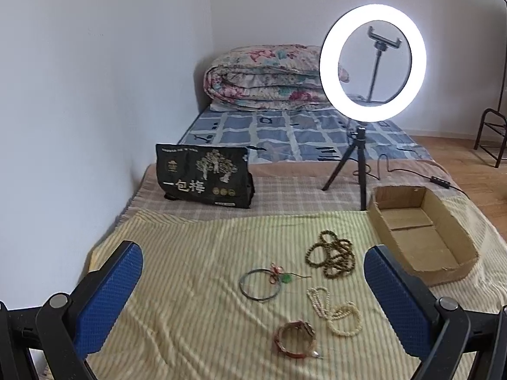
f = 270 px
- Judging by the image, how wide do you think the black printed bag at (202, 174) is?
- 14.0 cm.
